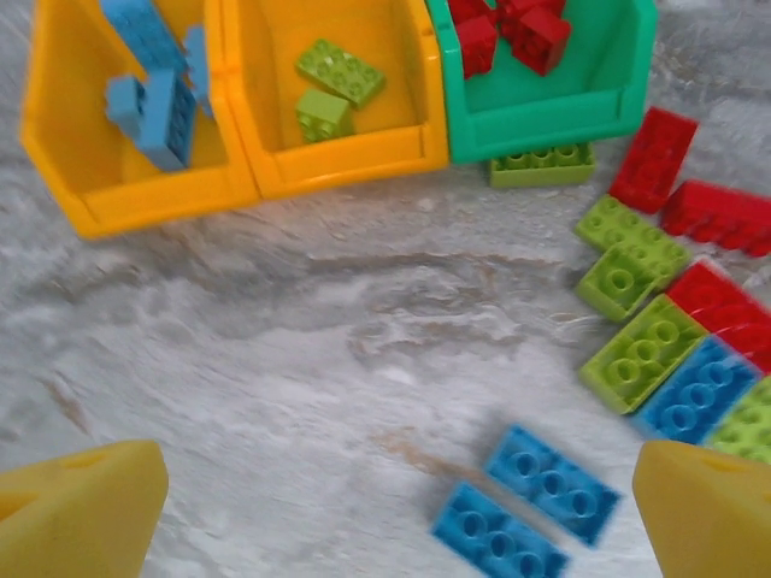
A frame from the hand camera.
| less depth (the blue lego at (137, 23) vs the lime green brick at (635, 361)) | the lime green brick |
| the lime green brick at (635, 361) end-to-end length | 7 centimeters |
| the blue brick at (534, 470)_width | 3 centimeters |
